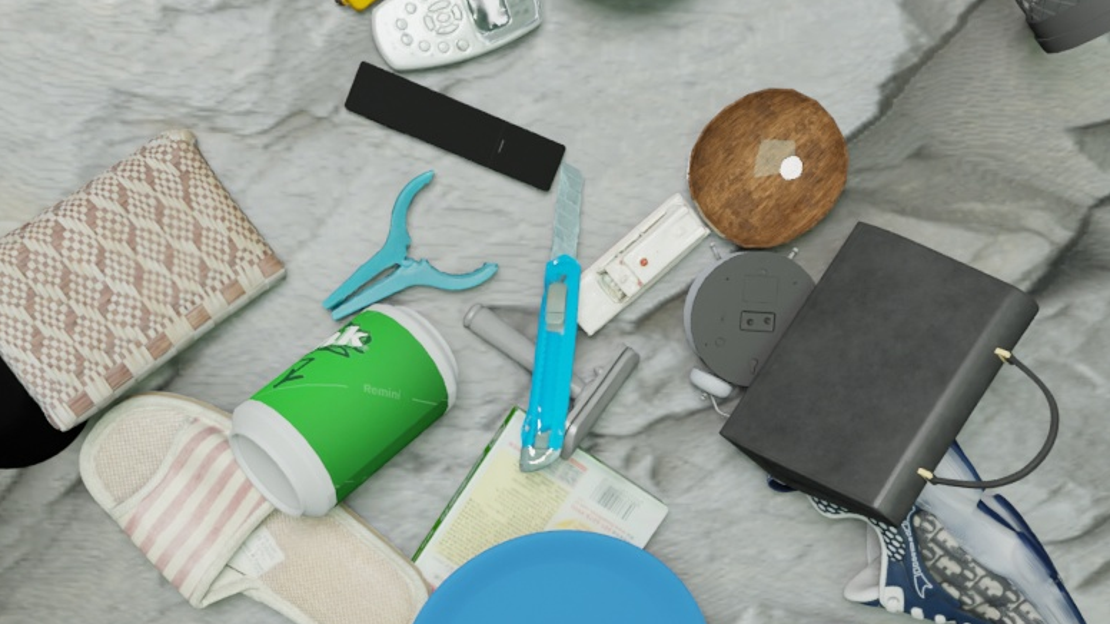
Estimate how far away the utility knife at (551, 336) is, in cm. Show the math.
Edge pixels: (577, 167), (535, 471)
Physical size across the view ≈ 20.6 cm
Size in pixels = sqrt((577 - 535)^2 + (471 - 167)^2) = 307 px
Focal length ≈ 1310 px
Depth = focal length * physical size / size in pixels = 1310 * 20.6 / 307 = 87.9 cm
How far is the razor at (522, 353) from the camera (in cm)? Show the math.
Edge pixels: (465, 313), (604, 412)
Physical size across the view ≈ 11.8 cm
Size in pixels = sqrt((604 - 465)^2 + (412 - 313)^2) = 171 px
Depth = focal length * physical size / size in pixels = 1310 * 11.8 / 171 = 90.4 cm
